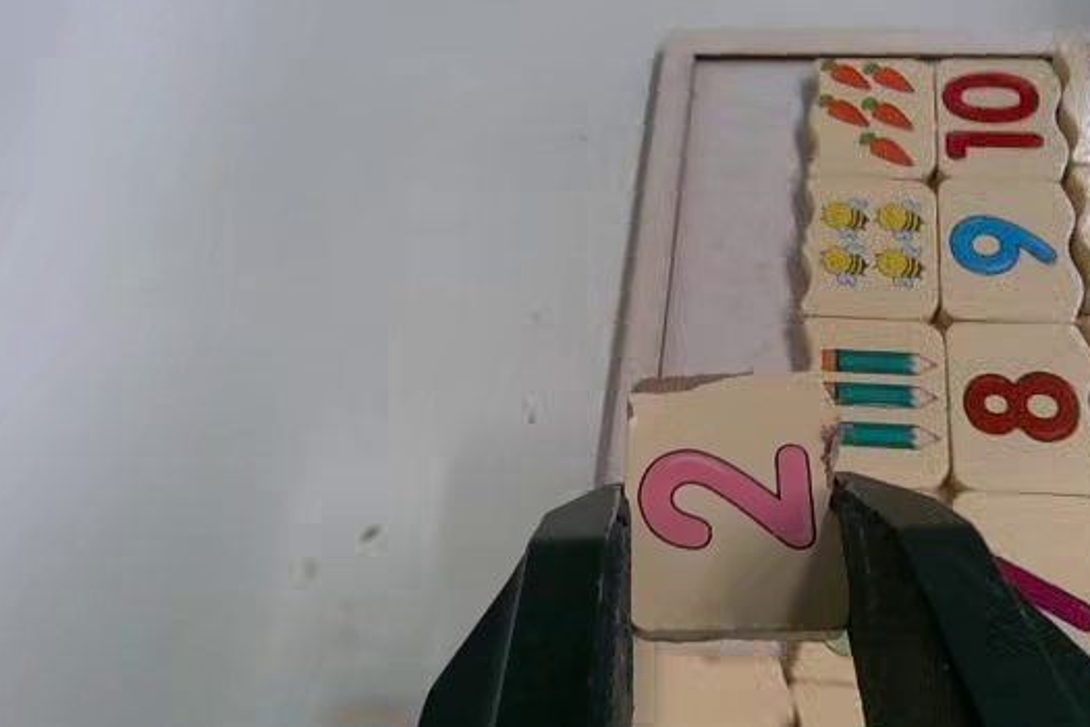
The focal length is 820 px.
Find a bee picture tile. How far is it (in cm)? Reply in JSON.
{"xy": [868, 246], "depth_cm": 17.4}
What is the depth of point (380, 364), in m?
0.179
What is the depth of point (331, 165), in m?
0.205
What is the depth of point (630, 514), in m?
0.099
